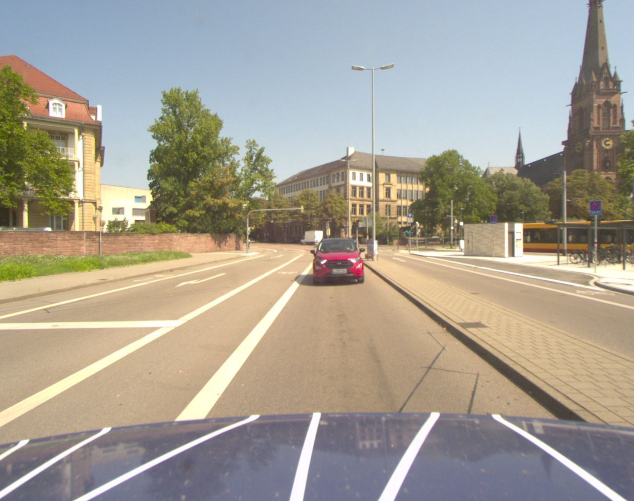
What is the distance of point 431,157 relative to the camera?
260ft

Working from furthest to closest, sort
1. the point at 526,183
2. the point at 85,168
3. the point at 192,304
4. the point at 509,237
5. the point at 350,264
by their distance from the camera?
the point at 526,183 > the point at 85,168 > the point at 509,237 > the point at 350,264 > the point at 192,304

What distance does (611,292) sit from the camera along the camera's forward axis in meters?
10.6

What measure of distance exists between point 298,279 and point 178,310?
21.7 feet

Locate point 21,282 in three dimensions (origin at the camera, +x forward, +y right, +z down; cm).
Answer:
(1357, -1145, 123)

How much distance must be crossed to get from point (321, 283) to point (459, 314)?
572cm

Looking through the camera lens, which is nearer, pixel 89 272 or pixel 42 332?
pixel 42 332

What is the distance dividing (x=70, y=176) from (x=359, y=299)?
32.6 m

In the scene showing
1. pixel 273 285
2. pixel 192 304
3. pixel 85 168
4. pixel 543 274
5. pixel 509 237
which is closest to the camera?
pixel 192 304

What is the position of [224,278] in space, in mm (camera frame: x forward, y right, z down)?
(15607, -4132, 1253)

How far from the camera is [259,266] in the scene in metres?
22.6

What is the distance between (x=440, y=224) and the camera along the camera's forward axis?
257 feet

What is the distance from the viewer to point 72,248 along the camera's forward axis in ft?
101

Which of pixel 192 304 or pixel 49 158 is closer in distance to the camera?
pixel 192 304

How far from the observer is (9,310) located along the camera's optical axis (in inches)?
374

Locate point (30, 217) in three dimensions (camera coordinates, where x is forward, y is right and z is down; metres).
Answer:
(39.00, -32.14, -3.78)

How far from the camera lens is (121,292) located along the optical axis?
12.5 m

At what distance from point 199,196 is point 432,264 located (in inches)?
1236

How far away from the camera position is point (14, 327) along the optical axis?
7.53 m

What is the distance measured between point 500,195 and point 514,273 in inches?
2529

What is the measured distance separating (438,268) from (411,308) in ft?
40.1

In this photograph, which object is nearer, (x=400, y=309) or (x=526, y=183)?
(x=400, y=309)

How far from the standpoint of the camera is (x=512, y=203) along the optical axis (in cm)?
7469
